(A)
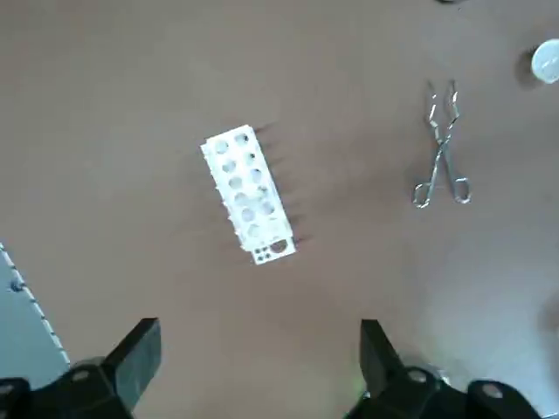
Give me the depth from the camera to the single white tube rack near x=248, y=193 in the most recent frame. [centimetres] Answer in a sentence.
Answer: The single white tube rack near x=248, y=193 in the most recent frame sits about 54.6 centimetres away.
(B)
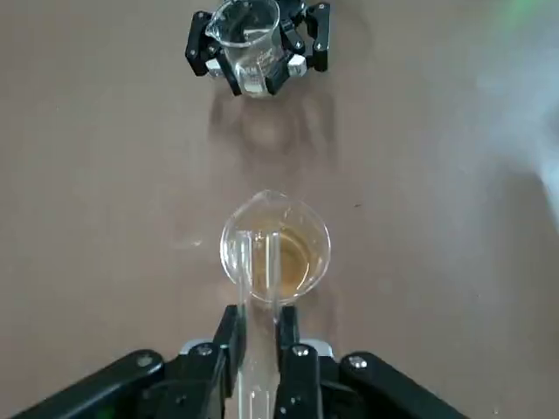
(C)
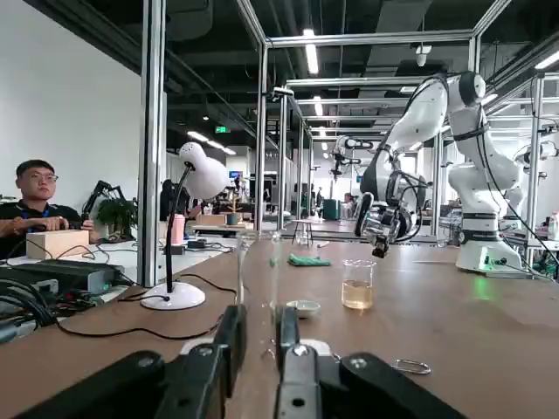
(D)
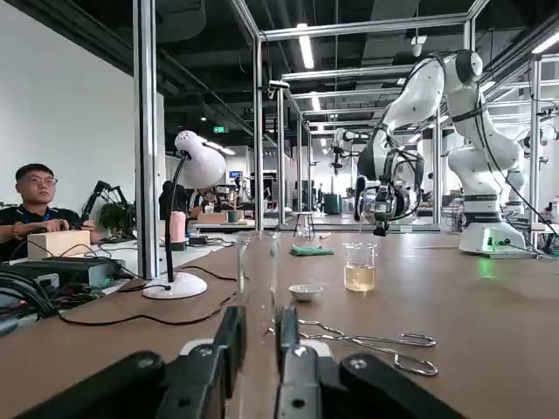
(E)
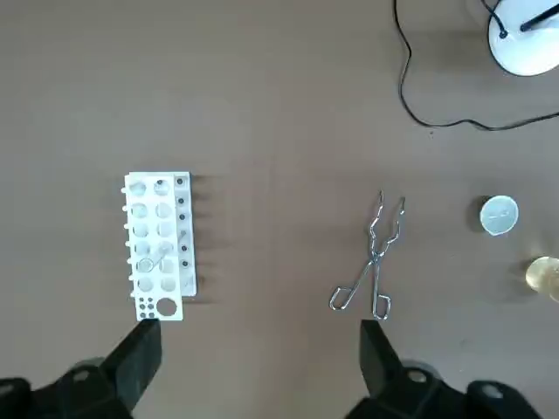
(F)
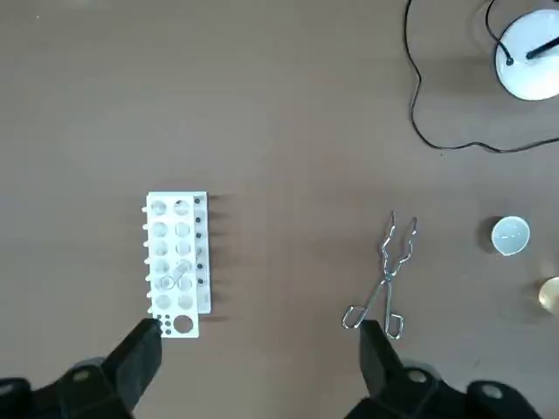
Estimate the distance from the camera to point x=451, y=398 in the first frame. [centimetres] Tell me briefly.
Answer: 9.4 centimetres or so.
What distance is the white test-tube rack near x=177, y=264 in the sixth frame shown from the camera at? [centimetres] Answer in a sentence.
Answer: The white test-tube rack near x=177, y=264 in the sixth frame shown sits about 50.7 centimetres away.
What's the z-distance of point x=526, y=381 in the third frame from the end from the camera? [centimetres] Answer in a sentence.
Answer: It's roughly 36.7 centimetres from the lens.
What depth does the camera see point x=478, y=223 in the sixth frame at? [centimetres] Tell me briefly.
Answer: About 59.5 centimetres from the camera.
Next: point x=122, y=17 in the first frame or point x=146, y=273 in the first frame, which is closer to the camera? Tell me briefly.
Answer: Should be point x=122, y=17 in the first frame.
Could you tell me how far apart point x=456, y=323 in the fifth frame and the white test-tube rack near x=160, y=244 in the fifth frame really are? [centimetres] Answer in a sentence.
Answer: It's about 54.8 centimetres.
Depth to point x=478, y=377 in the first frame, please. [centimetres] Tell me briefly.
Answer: Roughly 74.4 centimetres from the viewpoint.
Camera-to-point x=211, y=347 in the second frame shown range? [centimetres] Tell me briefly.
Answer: Somewhere near 11.1 centimetres.
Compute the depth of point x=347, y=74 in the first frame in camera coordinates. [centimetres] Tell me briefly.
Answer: Roughly 59.8 centimetres from the viewpoint.
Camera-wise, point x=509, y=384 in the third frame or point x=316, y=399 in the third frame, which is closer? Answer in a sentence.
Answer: Point x=316, y=399 in the third frame is closest.
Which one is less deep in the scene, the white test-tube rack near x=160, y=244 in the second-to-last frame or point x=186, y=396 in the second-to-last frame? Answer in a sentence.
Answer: The white test-tube rack near x=160, y=244 in the second-to-last frame sits closer.
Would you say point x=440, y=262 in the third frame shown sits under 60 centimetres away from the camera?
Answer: nope
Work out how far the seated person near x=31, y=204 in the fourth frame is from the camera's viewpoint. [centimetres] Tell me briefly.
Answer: Approximately 197.3 centimetres.
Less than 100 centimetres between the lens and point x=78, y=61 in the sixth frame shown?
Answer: yep
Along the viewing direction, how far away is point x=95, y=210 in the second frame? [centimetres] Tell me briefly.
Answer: Looks like 34.0 centimetres.
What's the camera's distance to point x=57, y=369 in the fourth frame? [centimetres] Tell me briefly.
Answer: Looks like 40.4 centimetres.
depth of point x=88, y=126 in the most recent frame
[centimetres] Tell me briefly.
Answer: 57.3 centimetres from the camera.
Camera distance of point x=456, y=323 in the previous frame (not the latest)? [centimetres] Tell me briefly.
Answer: Estimated at 63.0 centimetres.
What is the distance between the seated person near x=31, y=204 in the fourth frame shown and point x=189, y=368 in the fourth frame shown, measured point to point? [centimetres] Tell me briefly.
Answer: Approximately 236.6 centimetres.
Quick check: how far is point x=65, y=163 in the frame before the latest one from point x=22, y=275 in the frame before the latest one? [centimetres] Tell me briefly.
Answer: Roughly 22.1 centimetres in a straight line.
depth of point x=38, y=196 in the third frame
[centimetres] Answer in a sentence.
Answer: The depth is 197.4 centimetres.
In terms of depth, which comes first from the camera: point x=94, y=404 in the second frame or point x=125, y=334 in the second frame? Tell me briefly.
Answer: Point x=94, y=404 in the second frame, I think.
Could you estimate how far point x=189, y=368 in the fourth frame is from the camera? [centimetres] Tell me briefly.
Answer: 10.0 centimetres or so.
